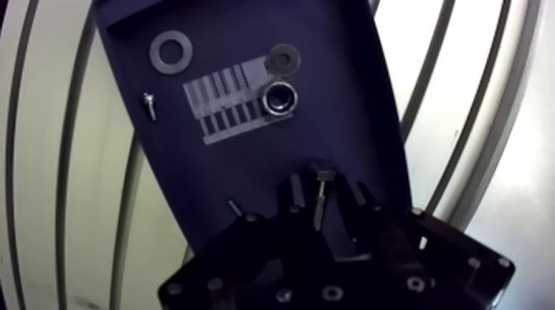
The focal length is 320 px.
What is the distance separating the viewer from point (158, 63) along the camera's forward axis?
156mm

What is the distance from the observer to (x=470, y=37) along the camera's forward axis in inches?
6.59

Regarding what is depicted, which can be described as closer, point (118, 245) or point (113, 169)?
point (113, 169)

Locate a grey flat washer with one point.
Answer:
[169,51]

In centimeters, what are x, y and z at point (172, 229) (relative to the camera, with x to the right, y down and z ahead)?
(-6.0, 4.6, 19.6)

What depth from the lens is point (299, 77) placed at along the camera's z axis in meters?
0.166

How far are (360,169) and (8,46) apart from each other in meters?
0.244

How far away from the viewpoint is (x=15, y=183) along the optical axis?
7.03 inches

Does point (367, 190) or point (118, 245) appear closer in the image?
point (367, 190)

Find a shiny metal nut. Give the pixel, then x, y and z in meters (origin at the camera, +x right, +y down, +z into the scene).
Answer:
(281,97), at (0.008, -0.032, 0.166)

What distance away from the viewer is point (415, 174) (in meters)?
0.195

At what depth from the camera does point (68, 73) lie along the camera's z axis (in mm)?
160

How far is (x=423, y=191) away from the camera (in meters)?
0.199

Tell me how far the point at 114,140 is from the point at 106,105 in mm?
22

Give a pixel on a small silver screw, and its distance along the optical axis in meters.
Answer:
(150, 105), 0.160 meters

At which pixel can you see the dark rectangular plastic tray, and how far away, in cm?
[347, 99], 17.2 cm

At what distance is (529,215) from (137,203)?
0.315 meters

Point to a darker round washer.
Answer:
(285, 58)

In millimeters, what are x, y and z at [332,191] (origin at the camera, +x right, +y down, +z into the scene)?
(40, 20, 184)

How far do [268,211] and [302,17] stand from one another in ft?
0.370

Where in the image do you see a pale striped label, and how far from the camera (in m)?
(226, 103), 0.167 m

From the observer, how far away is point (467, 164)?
197 millimetres
